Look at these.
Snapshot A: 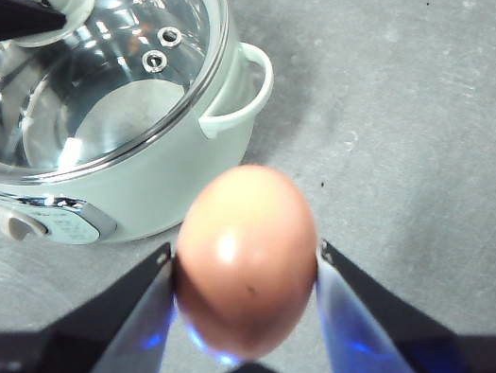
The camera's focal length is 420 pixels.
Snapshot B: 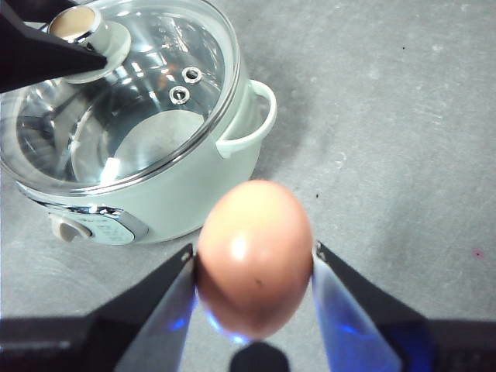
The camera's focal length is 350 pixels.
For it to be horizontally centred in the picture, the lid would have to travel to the right.
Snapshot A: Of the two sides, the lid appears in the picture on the left.
